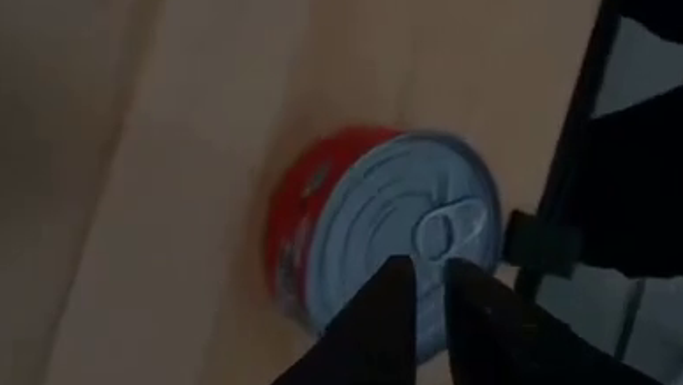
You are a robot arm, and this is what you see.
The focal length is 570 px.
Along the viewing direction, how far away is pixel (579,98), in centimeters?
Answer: approximately 27.3 cm
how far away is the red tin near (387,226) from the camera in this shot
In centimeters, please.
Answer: approximately 18.2 cm
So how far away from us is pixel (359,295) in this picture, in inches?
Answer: approximately 3.3 in
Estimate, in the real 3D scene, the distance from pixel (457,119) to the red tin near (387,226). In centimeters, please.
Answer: approximately 7.3 cm
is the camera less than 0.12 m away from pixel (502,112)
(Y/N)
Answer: N
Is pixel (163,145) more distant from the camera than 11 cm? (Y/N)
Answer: Y
